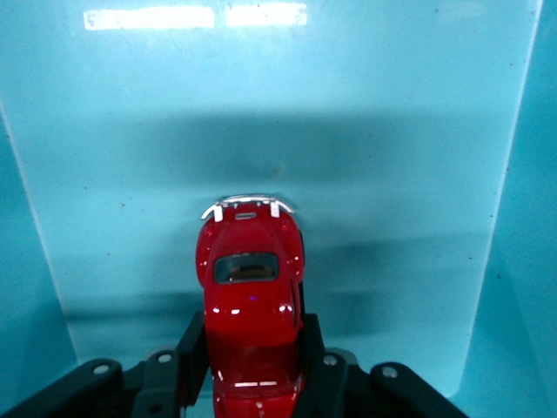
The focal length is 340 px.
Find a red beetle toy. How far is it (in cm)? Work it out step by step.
Location: (250, 244)
Edge pixels: (204, 306), (302, 306)
Apparent size = 302 - 204 = 98 px
True size: about 3.9 cm
Distance = focal length * true size / apparent size = 340 * 3.9 / 98 = 13.5 cm
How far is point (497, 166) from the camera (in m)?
0.16
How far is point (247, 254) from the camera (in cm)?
12.5
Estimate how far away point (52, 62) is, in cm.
13.0
